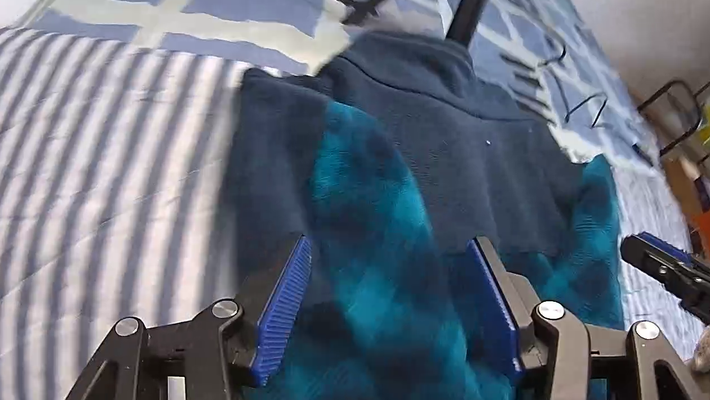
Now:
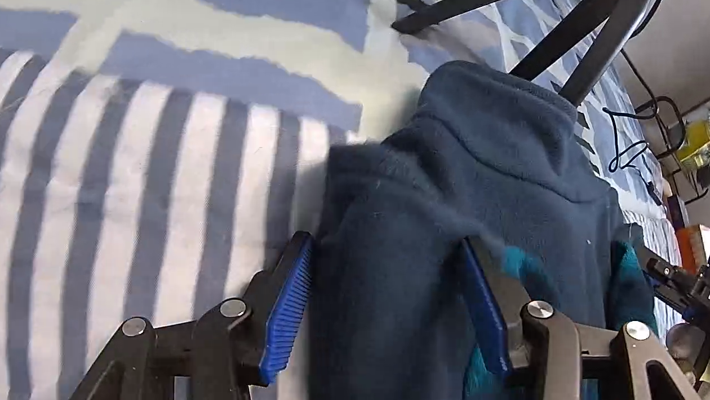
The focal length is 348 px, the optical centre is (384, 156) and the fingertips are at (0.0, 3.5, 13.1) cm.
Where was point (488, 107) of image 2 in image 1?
[388, 52]
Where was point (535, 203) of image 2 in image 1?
[431, 113]
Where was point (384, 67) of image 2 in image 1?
[327, 44]
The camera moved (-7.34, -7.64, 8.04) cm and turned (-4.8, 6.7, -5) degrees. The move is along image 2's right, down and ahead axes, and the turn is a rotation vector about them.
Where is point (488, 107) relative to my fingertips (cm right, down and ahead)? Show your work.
Same point in image 1: (388, 52)
Lens distortion: small
With the camera's turn undone = (388, 52) rotated by (4.8, -6.7, 5) degrees = (357, 18)
Parallax in x = 357 - 488 = -131 px
Pixels from centre = 357 - 384 = -27 px
Depth = (focal length * move right - pixels from centre * move ahead) / parallax = (348 * (-7.34) - (-27) * 8.04) / (-131) = (-2554.32 - (-217.08)) / (-131) = -2337.24 / (-131) = 17.8 cm
Right of the camera ≈ 5.5 cm
Down from the camera ≈ -2.6 cm
From the fingertips = (right, down, depth) - fingertips = (5.5, -2.6, 17.8) - (0.0, 3.5, 13.1) = (5.5, -6.1, 4.7) cm
If I closed now, would that point be between the fingertips? no
